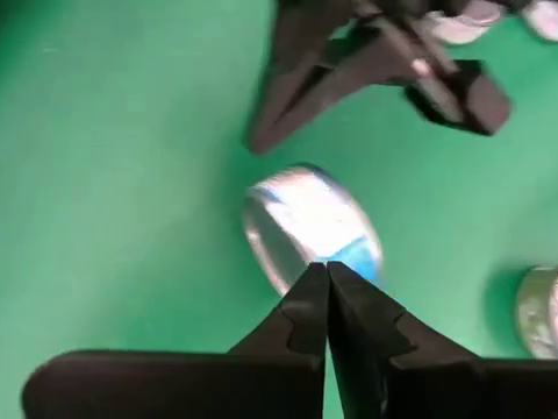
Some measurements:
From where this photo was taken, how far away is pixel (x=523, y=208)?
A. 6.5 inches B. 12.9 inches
B
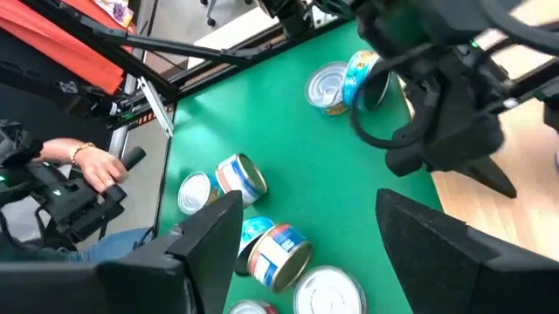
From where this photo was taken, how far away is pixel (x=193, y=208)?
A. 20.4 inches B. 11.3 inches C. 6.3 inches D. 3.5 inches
A
